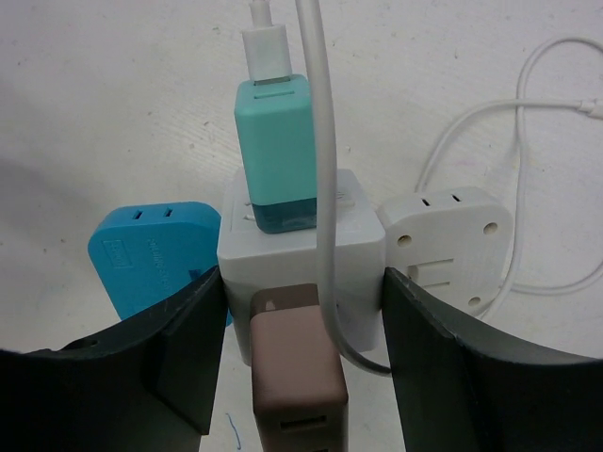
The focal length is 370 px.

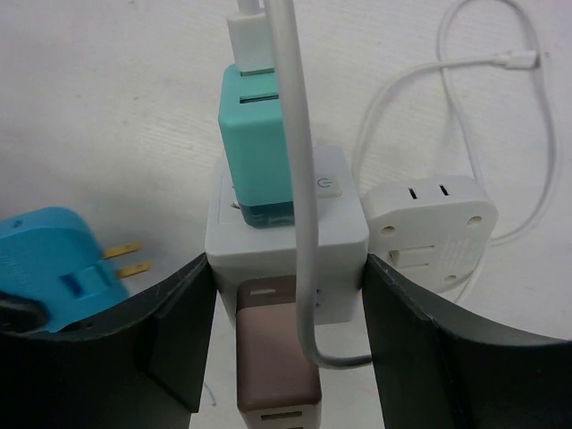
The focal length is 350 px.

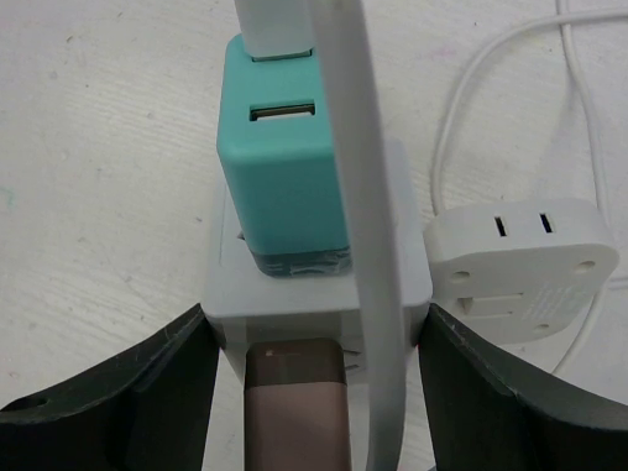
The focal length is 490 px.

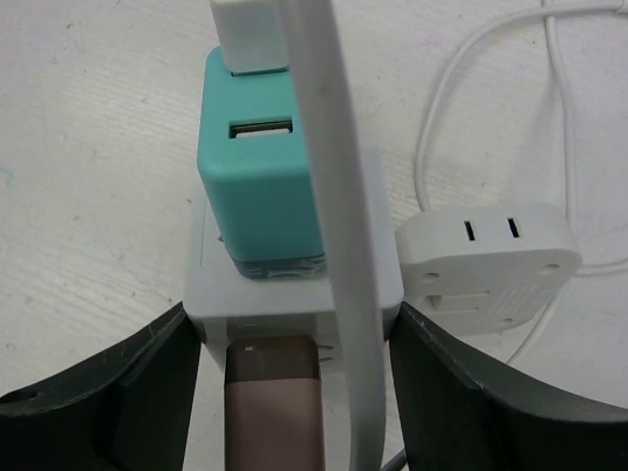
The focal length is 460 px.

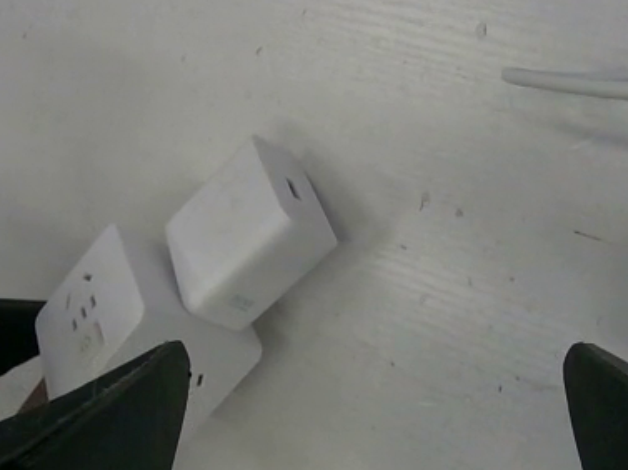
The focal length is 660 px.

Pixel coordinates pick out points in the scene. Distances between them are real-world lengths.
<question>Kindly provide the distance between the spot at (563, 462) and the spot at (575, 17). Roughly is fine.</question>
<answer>6 inches.</answer>
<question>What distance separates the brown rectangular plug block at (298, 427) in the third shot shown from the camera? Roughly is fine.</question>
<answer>5 inches.</answer>
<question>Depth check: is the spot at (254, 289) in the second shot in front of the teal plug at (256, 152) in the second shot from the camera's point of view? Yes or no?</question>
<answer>No.</answer>
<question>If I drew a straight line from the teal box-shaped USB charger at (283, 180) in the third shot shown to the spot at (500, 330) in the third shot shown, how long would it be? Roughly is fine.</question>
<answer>4 inches.</answer>
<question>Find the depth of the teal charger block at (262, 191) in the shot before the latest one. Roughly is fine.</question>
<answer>4 inches.</answer>
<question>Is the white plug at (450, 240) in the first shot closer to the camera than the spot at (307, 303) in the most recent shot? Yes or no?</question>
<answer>Yes.</answer>
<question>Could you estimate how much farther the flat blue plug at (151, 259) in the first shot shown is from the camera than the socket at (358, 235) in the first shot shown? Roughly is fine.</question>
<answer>1 inch.</answer>
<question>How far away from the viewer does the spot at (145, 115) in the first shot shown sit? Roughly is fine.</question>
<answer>10 inches.</answer>
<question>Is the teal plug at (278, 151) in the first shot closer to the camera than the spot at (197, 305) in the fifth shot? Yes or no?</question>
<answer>Yes.</answer>
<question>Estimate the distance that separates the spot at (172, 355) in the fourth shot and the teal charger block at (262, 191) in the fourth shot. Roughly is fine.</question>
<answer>2 inches.</answer>
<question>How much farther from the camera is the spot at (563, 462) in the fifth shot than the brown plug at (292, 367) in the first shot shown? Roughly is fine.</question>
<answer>5 inches.</answer>
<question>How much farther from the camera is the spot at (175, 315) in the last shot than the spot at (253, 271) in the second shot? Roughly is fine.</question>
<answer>5 inches.</answer>
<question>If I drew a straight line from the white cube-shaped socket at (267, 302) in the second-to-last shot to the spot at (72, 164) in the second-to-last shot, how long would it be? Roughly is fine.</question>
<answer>6 inches.</answer>
